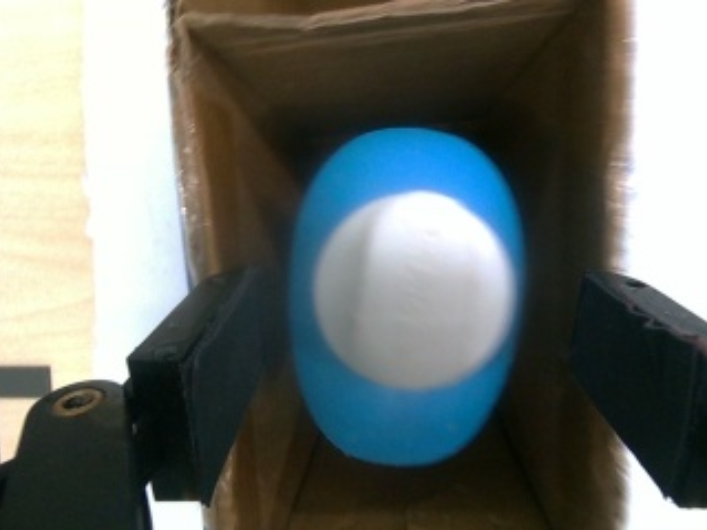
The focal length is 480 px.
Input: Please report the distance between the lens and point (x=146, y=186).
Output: about 28.6 centimeters
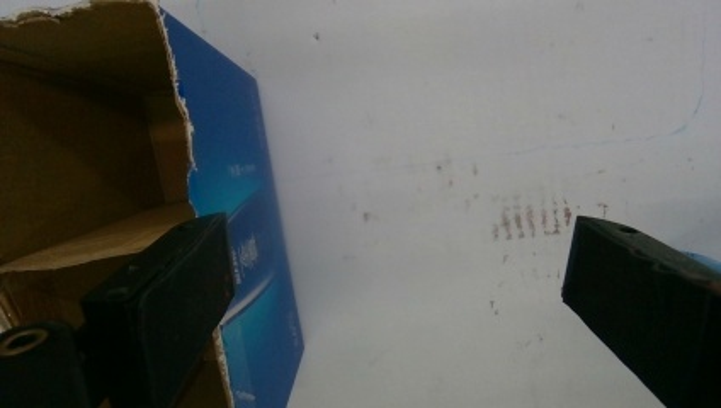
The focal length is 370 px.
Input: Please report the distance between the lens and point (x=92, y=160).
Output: about 23.7 centimeters
